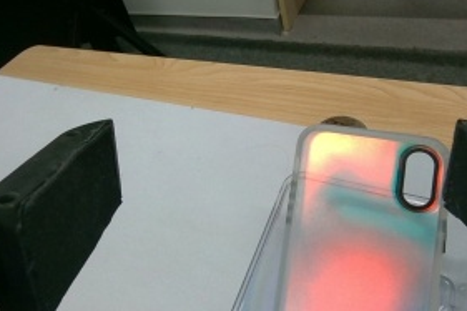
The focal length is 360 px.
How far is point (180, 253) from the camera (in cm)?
26.1
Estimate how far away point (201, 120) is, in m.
0.356
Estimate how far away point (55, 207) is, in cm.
6.3
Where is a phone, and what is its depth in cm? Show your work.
Pixel: (364, 215)
Edges: (286, 215), (443, 231)
Size in the image = √((443 - 286)² + (231 - 215)²) = 158 px
Physical size ≈ 7.4 cm
Depth = focal length × physical size / size in the image = 360 × 7.4 / 158 = 16.9 cm
